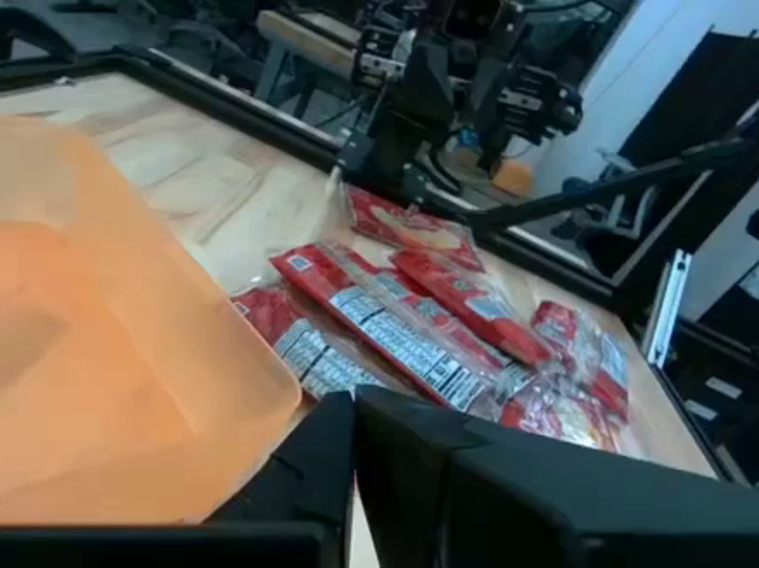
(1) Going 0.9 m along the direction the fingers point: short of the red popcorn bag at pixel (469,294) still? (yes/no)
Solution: No
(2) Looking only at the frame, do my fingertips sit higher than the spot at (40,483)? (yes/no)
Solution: Yes
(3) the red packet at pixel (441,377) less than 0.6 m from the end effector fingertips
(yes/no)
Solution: Yes
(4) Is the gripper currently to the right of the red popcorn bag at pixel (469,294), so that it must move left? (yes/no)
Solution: No
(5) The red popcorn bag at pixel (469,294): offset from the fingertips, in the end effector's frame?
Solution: 0.140 m right, 0.096 m down, 0.378 m forward
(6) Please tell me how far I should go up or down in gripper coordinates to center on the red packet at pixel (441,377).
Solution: 0.105 m down
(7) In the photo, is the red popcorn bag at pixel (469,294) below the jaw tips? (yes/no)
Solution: No
